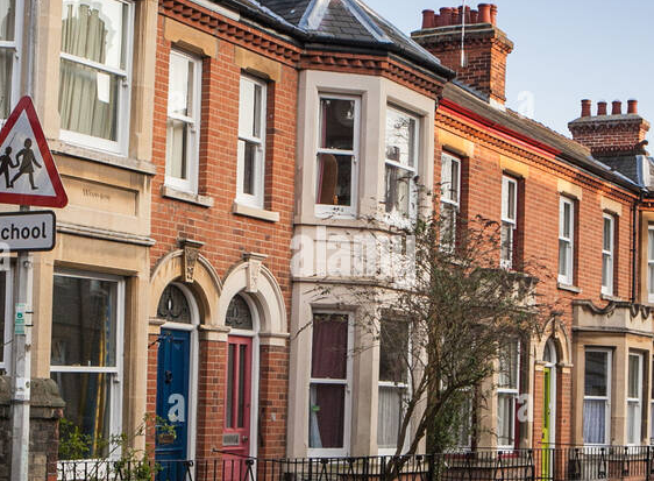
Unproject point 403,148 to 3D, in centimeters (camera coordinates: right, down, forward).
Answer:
(118, -141, 1951)

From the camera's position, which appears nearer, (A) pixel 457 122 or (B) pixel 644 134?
(A) pixel 457 122

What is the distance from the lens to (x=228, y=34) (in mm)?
17073

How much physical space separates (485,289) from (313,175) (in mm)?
3694

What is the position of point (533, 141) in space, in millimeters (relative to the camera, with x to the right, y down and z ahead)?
(3986, -1901, 24384)

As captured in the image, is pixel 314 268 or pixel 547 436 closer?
pixel 314 268

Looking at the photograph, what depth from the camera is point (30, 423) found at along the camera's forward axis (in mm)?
10218

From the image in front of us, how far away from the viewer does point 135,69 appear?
1456 centimetres

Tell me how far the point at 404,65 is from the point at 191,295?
5258 millimetres

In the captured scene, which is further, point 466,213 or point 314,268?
point 466,213

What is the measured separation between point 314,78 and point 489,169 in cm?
569

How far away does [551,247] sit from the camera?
25508mm

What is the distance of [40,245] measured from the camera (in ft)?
32.1

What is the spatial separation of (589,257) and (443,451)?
9.41 m

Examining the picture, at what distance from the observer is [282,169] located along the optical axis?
1807cm

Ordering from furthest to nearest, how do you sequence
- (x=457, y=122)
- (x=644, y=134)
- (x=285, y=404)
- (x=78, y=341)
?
1. (x=644, y=134)
2. (x=457, y=122)
3. (x=285, y=404)
4. (x=78, y=341)

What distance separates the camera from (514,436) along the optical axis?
24254mm

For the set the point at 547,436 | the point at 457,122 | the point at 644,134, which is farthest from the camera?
the point at 644,134

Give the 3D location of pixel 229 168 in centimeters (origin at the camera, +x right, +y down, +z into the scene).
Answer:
(-130, -96, 1705)

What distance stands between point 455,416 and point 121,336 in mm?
6104

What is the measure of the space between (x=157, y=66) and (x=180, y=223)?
1942 millimetres

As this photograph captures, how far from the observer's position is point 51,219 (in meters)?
9.66

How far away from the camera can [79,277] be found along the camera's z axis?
1414 centimetres
